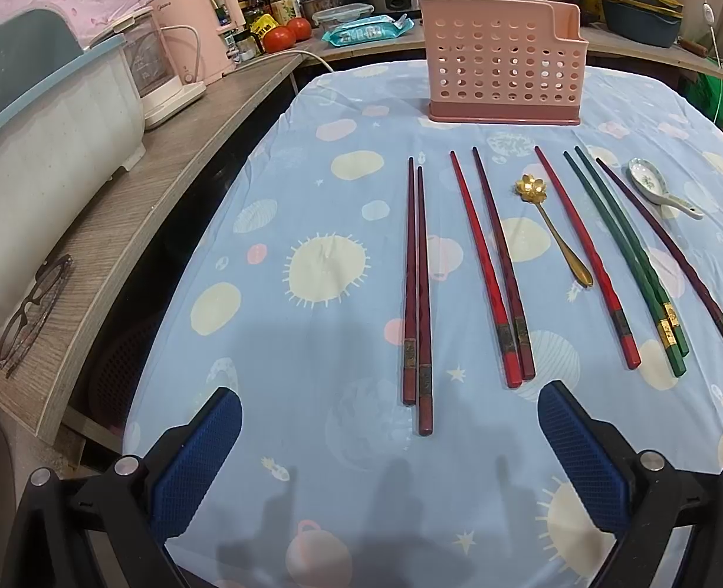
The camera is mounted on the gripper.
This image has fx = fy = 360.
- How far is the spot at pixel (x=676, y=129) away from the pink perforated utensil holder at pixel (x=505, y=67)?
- 27 centimetres
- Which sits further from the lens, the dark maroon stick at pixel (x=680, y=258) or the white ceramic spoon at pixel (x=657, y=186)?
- the white ceramic spoon
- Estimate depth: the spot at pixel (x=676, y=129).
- 31 centimetres
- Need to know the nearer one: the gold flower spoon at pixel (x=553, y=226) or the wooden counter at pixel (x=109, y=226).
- the gold flower spoon
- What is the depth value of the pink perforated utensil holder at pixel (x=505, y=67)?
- 31 centimetres
